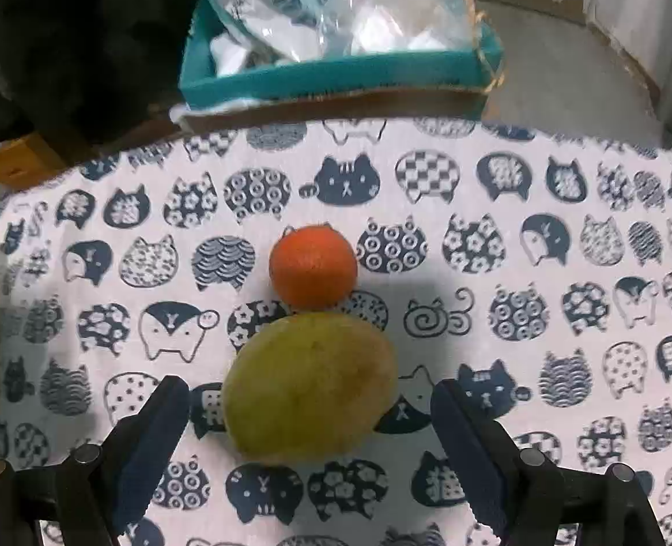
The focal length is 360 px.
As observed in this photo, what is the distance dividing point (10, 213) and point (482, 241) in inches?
15.79

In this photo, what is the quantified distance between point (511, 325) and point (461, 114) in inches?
11.79

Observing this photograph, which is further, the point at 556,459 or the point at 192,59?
the point at 192,59

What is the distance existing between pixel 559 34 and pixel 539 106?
0.631 meters

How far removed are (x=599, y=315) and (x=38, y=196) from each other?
17.30 inches

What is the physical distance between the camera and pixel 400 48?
325 mm

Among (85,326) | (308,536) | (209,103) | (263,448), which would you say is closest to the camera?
(263,448)

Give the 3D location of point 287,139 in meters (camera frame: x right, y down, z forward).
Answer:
(-0.030, -0.087, 0.218)

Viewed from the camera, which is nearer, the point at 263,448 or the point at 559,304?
the point at 263,448

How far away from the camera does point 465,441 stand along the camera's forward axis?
0.083 meters

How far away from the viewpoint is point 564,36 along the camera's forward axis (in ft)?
3.168

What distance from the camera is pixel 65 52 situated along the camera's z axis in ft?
1.048

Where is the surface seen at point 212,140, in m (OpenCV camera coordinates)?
(-0.083, -0.092, 0.222)

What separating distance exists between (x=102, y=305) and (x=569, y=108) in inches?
44.39

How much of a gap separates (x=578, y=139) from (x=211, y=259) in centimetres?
27.5

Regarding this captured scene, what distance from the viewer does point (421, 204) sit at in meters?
0.211

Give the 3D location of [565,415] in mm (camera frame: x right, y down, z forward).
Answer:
(136, 81, 165)

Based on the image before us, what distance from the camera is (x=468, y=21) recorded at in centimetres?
27.9

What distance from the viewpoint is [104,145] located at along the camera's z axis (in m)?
0.640

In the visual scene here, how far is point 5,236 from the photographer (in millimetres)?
225

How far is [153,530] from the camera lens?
0.466 feet

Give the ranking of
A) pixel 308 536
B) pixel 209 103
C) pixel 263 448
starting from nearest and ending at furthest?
pixel 263 448
pixel 308 536
pixel 209 103
